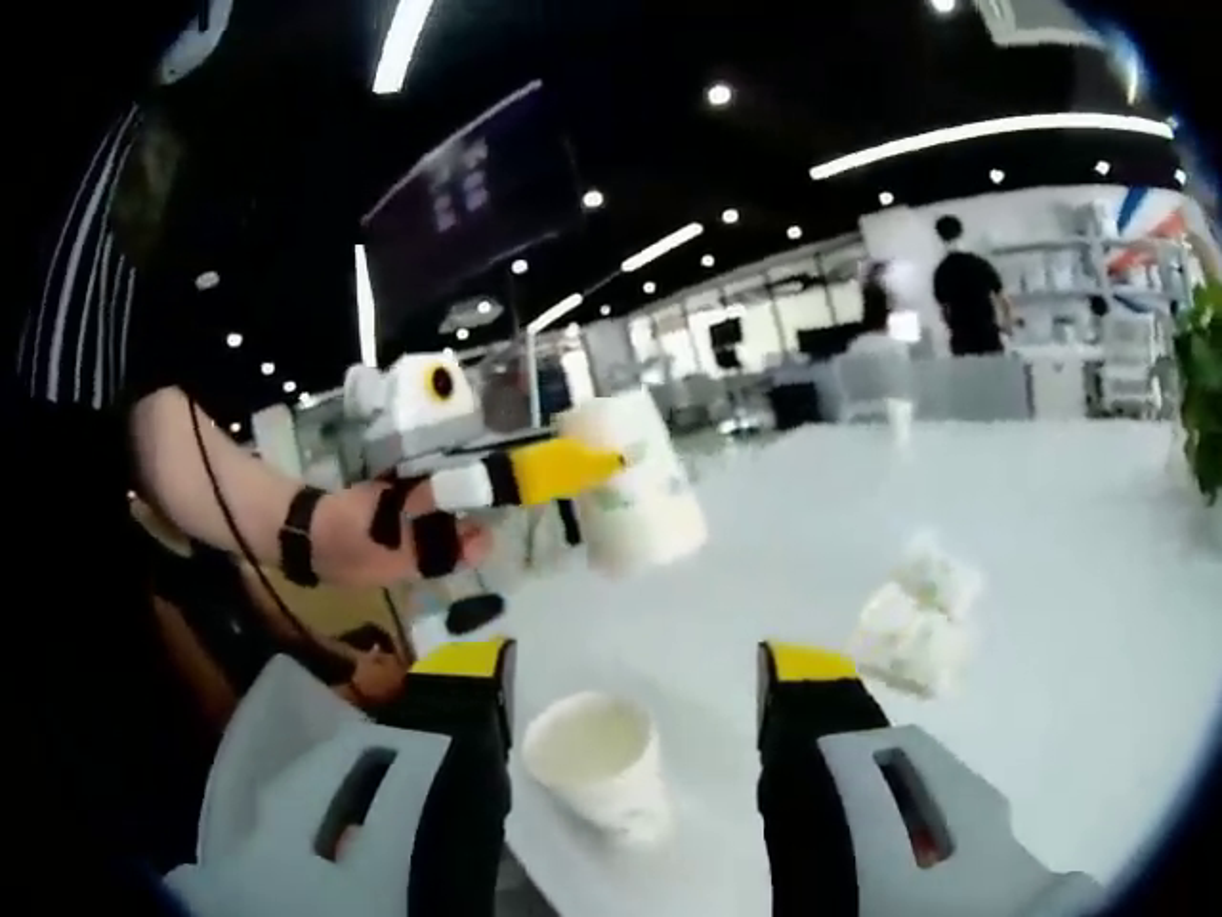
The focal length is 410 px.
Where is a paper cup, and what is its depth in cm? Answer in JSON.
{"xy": [642, 520], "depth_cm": 19.0}
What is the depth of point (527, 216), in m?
0.554
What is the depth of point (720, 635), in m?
0.383
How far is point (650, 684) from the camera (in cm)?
33.7
